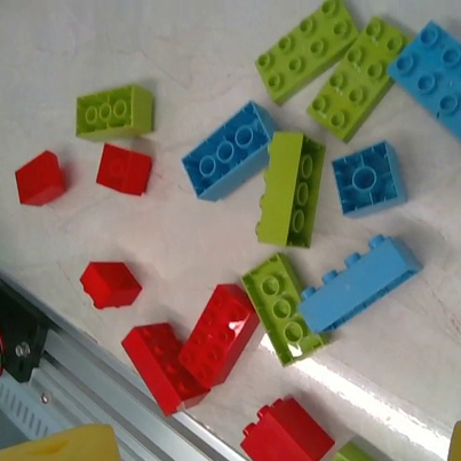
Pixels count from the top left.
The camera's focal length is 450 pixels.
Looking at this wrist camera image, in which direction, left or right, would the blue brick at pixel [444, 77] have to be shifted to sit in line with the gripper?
left
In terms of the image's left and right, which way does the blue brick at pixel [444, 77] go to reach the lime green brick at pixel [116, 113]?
left
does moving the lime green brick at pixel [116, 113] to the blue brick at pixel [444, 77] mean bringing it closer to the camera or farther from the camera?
closer
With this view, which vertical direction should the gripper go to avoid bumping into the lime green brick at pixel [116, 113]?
down
